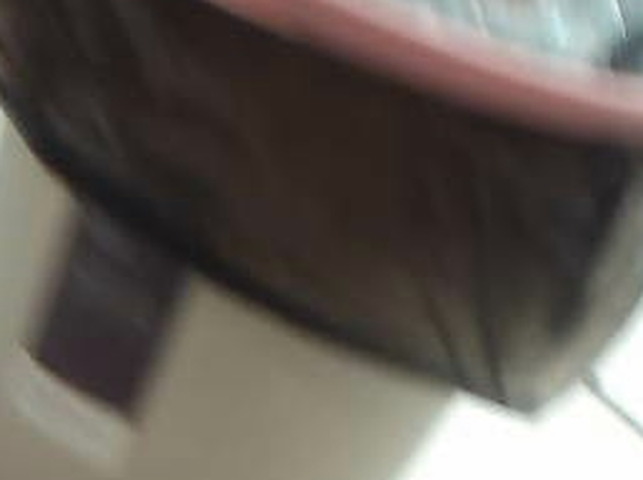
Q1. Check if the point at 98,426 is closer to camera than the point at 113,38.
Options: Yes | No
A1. No

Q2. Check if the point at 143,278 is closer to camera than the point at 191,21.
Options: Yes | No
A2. No

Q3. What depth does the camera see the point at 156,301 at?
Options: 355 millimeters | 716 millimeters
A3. 355 millimeters

